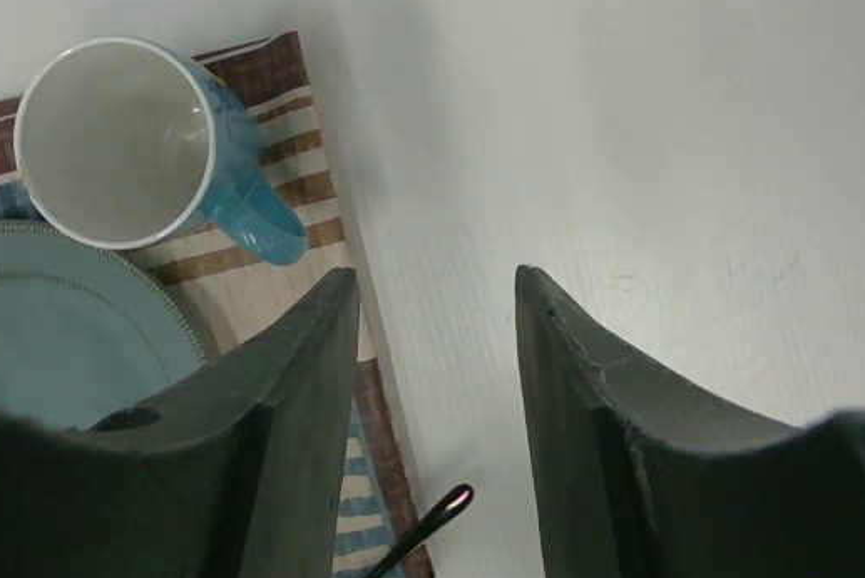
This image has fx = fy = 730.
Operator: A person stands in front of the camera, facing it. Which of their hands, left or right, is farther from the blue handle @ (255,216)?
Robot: Left
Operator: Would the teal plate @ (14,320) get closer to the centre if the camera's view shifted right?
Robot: No
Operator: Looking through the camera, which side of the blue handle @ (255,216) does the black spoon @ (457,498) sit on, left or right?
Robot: Right
